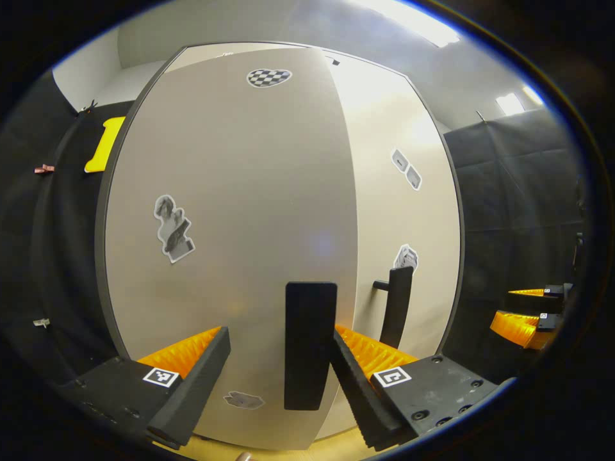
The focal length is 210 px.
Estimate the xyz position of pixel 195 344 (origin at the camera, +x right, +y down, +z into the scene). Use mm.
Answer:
(-70, 85, 99)

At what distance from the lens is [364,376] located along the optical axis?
73mm

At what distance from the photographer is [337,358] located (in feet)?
0.35

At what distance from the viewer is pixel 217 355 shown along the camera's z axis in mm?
102

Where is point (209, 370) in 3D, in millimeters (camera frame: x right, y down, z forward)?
(-53, 93, 82)

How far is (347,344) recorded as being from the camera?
112mm

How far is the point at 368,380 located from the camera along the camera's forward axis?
0.228 feet

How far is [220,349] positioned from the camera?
0.361 feet

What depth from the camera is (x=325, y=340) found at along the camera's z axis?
4.96 inches

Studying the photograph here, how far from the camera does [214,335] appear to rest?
120mm

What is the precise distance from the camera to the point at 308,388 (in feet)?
0.38
